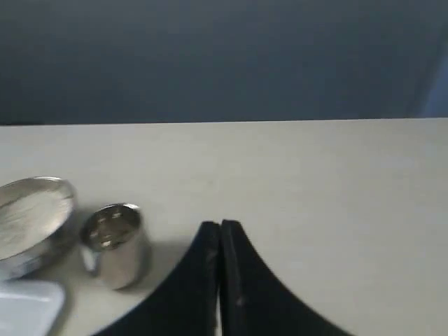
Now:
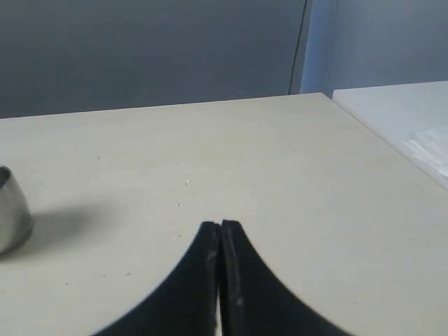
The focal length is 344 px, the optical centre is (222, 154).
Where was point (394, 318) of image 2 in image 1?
out of view
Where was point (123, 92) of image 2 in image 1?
[245, 91]
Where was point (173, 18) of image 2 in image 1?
[308, 20]
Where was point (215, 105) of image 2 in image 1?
[346, 132]
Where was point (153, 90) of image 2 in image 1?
[275, 91]
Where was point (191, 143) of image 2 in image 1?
[317, 182]
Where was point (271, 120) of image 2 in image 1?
[412, 164]
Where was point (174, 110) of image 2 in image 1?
[300, 134]
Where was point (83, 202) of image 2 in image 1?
hidden
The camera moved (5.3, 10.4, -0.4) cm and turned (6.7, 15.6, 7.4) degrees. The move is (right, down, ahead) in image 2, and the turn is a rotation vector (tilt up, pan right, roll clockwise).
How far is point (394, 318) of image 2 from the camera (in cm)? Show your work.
In image 1: out of view, so can't triangulate
Depth ≈ 27.7 cm
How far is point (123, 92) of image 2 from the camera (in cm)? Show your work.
In image 1: (245, 91)
Lens distortion: small
With the camera's turn undone = (245, 91) rotated by (-6.7, -15.6, -7.4) degrees = (145, 135)
Parallax in y = 135 − 92 = 43 px
Pixels from centre = 135 − 154 = -19 px
Depth = (focal length × move down − pixels from centre × move ahead) ÷ parallax = (344 × 10.4 − (-19) × (-0.4)) ÷ 43 = (3577.6 − 7.6) ÷ 43 = 3570 ÷ 43 = 83.0 cm
